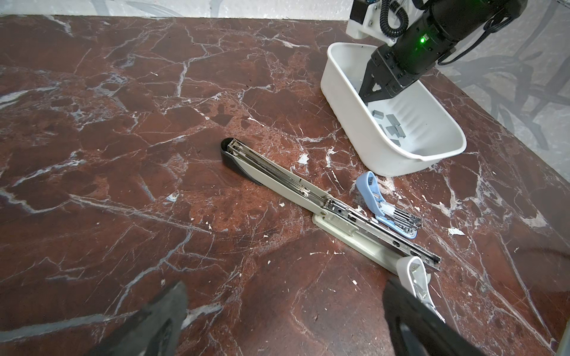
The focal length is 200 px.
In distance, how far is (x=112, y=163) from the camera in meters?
0.224

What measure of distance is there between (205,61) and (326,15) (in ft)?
1.442

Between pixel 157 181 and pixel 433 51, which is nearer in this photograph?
pixel 157 181

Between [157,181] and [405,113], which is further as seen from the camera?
[405,113]

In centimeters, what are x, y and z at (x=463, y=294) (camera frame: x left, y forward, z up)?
(-22.1, 24.6, -13.6)

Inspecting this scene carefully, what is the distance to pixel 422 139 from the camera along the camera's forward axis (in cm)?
35.6

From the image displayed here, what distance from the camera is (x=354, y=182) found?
11.59 inches

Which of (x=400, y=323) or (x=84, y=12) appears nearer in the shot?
(x=400, y=323)

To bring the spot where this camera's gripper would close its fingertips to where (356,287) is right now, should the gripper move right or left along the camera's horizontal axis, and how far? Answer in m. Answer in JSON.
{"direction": "right", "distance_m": 0.080}

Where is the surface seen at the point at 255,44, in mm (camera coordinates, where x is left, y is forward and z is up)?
(60, 415, 257)

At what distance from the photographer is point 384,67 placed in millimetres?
285

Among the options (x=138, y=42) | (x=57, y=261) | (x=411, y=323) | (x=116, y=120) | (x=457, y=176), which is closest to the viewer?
(x=411, y=323)

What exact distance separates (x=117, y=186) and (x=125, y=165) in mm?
25

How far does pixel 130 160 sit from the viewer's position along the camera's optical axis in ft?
0.758

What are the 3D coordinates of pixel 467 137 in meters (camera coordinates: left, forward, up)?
(-0.398, 0.433, 0.080)

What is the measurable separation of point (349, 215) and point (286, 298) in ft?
0.355

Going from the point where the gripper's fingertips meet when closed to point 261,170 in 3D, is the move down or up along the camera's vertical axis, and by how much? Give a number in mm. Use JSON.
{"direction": "up", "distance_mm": 58}

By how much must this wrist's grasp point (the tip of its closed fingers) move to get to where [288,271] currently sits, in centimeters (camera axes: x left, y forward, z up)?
(-0.6, 11.8, -4.2)

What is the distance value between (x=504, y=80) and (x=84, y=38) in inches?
36.40

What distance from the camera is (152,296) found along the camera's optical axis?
6.88 inches

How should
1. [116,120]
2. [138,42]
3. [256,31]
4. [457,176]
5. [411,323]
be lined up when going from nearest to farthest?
1. [411,323]
2. [116,120]
3. [138,42]
4. [457,176]
5. [256,31]

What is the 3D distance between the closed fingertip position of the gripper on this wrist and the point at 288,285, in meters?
0.123

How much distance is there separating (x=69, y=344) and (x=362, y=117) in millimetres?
362

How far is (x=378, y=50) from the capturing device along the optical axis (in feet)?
0.929

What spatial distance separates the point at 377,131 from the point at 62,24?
0.503 meters

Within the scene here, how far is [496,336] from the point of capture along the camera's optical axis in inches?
9.03

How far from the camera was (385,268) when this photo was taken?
23.7 cm
